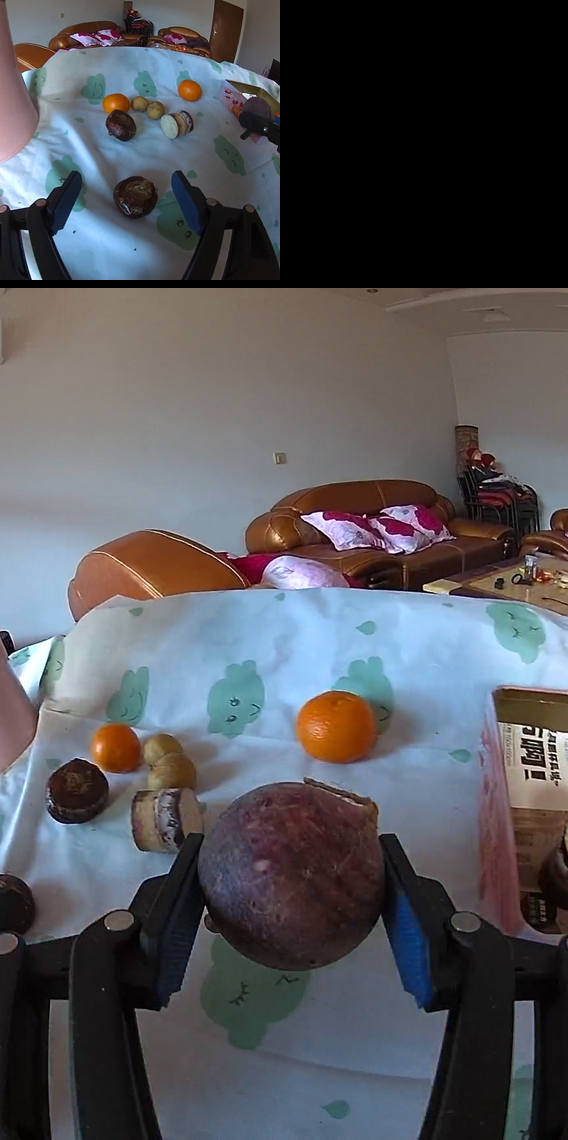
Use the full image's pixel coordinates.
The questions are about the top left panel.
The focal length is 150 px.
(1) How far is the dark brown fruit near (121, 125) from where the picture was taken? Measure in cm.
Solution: 16.0 centimetres
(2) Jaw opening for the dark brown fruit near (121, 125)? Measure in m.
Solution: 0.037 metres
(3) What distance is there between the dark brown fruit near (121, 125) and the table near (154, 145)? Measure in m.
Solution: 0.049 metres
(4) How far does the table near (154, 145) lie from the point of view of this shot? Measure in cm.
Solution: 17.5 centimetres
